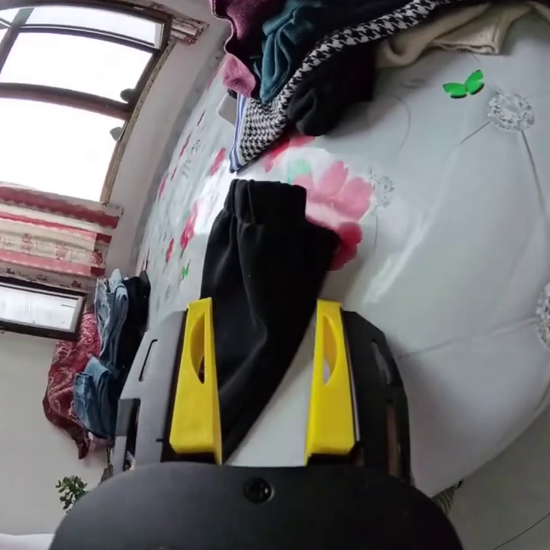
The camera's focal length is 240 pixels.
<question>Which object lies further away from the lens, point x=42, y=290 or point x=97, y=364?</question>
<answer>Point x=42, y=290.</answer>
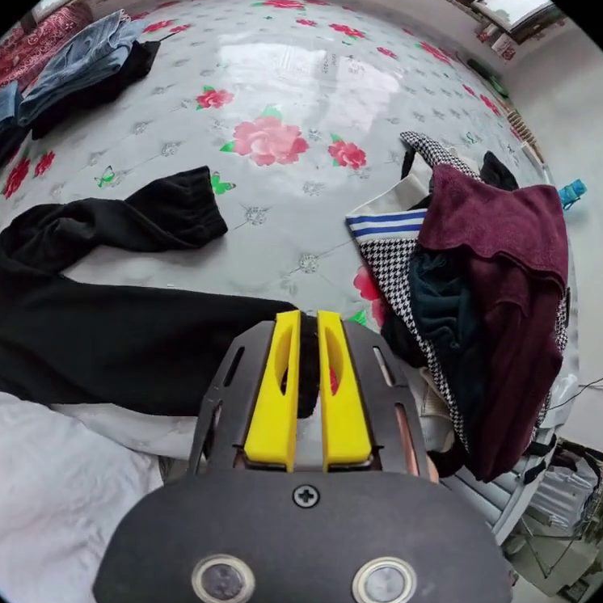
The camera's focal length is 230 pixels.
<question>Which object lies further away from the lens, point x=453, y=332 or point x=386, y=147?</question>
<answer>Point x=386, y=147.</answer>
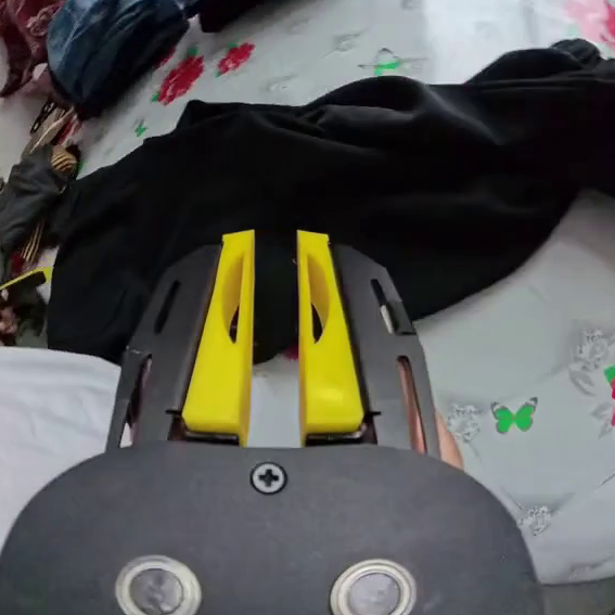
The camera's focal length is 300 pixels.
<question>Which object lies further away from the lens, point x=393, y=59 or point x=195, y=407?</question>
<answer>Point x=393, y=59.</answer>
